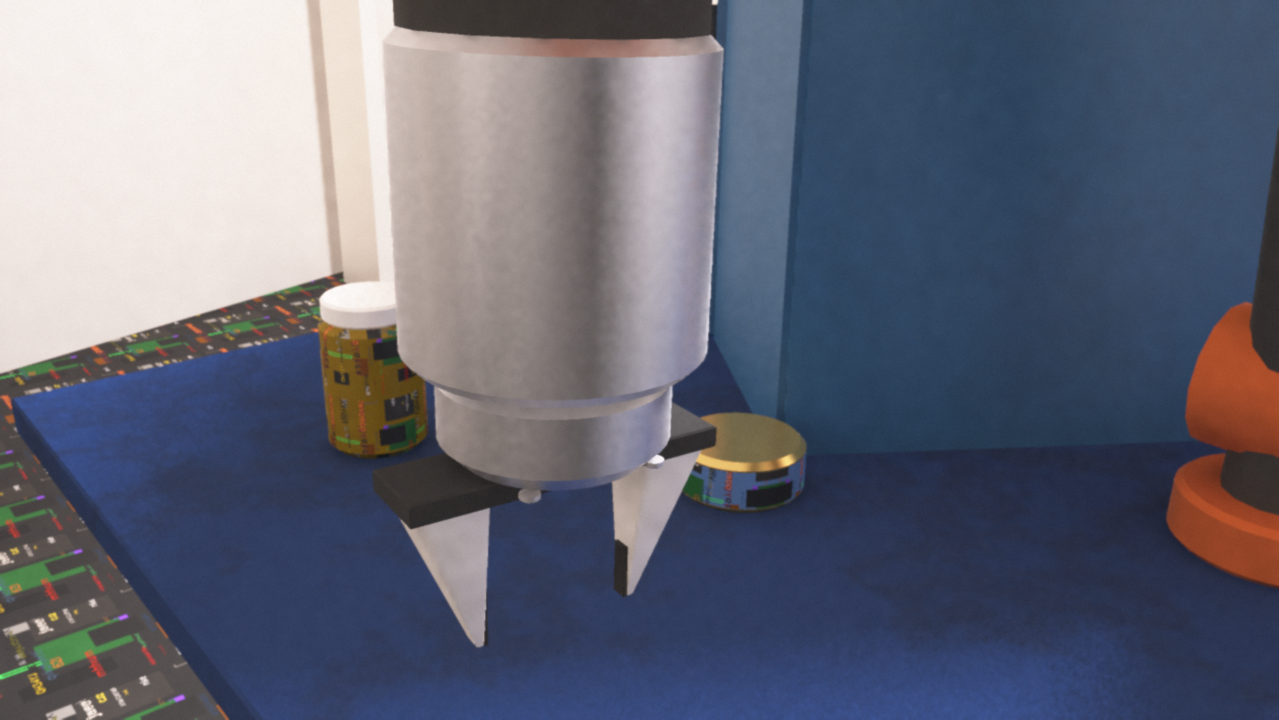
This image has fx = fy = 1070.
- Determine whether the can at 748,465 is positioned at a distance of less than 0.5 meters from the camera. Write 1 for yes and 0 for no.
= 0
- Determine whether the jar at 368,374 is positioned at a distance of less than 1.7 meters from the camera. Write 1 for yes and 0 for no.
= 1
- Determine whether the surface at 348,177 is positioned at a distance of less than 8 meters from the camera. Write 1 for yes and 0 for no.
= 1
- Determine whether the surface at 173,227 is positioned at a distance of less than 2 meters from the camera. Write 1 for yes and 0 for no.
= 0
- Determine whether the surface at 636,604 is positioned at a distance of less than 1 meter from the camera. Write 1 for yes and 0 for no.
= 1
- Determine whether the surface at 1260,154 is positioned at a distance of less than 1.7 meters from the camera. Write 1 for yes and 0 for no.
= 1
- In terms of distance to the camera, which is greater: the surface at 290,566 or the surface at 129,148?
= surface at 129,148
